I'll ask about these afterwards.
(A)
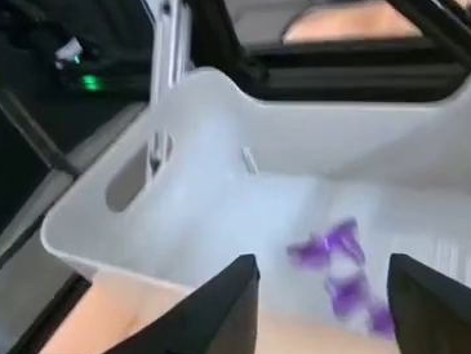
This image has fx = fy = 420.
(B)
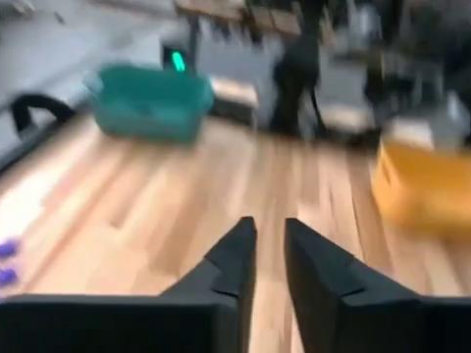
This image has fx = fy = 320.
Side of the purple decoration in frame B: left.
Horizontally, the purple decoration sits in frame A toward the right.
